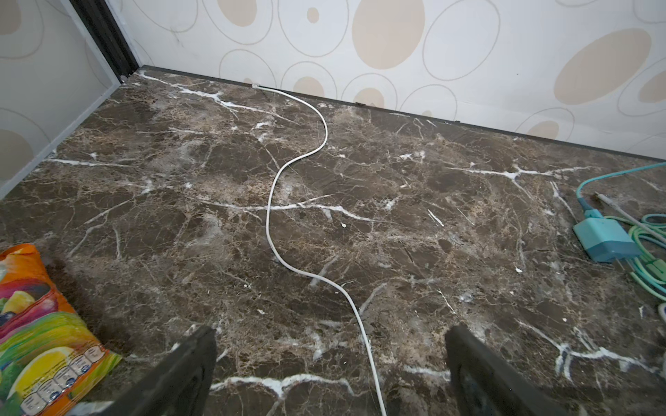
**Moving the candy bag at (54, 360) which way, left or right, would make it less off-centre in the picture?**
right

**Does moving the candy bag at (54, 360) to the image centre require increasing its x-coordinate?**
yes

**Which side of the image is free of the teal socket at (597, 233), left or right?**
left

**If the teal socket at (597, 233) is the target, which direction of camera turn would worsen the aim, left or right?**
left

